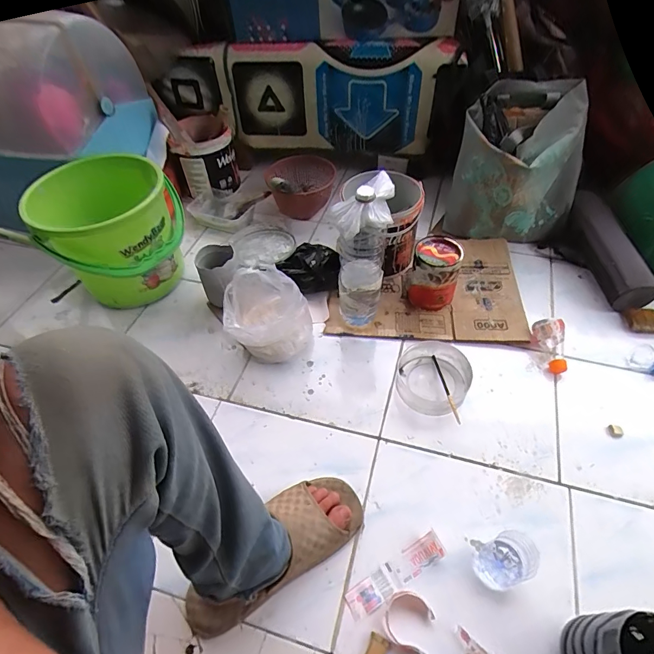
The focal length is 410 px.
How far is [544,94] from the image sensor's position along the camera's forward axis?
3.351ft

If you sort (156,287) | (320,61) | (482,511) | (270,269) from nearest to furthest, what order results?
(482,511) → (270,269) → (156,287) → (320,61)

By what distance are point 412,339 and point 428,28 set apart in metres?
0.97

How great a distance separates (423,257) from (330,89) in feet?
2.47

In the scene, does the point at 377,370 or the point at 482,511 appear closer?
the point at 482,511

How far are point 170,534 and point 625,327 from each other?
953 millimetres

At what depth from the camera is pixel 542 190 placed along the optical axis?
1002 mm

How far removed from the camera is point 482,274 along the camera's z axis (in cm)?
99.9

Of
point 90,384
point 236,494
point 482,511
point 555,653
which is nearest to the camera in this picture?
point 90,384

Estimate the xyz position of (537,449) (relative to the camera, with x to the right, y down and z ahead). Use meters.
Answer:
(0.369, 0.214, 0.723)

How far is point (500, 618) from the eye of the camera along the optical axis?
0.55 m

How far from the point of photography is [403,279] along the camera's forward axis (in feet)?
3.32

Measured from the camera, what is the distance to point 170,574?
0.59 m

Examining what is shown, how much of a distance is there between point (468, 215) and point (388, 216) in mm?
462

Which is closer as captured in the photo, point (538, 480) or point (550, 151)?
point (538, 480)

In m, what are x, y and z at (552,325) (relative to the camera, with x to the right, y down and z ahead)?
(0.455, -0.004, 0.831)

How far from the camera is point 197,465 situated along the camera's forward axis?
394 millimetres

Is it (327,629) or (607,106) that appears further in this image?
(607,106)

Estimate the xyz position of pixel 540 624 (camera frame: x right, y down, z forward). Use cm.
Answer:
(27.7, 38.7, 53.8)

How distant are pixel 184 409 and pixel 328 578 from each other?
0.37 meters

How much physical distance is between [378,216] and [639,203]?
67.5cm

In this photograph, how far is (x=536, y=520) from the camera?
0.62 m

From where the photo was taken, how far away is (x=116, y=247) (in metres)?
0.85
